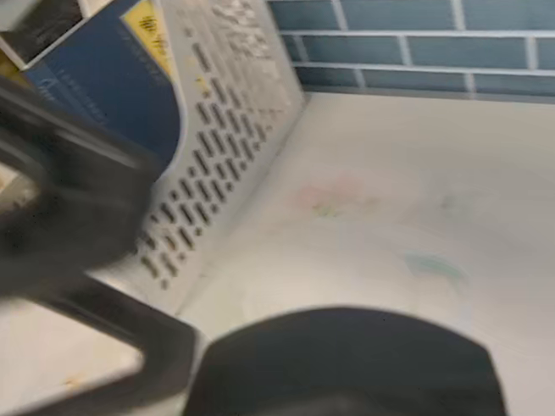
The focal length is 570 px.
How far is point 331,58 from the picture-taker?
608 mm

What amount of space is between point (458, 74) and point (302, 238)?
0.221m

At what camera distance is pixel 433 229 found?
17.55 inches

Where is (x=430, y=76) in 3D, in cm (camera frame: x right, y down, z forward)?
(15.8, -12.6, 56.1)

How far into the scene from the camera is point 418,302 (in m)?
0.413

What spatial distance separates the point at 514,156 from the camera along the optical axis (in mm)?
460

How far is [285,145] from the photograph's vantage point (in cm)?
57.5

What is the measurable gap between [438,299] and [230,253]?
0.608 ft

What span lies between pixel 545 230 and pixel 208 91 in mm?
285

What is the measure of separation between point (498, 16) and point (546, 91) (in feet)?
0.291

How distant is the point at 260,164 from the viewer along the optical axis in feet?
1.802

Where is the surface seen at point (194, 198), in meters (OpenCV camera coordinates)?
(-0.065, -0.009, 0.486)

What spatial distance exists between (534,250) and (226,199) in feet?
0.848

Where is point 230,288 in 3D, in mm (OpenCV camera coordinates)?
(-35, 58, 484)

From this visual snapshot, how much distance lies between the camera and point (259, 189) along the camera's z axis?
21.51 inches

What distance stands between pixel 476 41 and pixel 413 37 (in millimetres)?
61

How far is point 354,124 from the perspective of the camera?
0.559 m

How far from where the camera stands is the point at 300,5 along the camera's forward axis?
572 mm
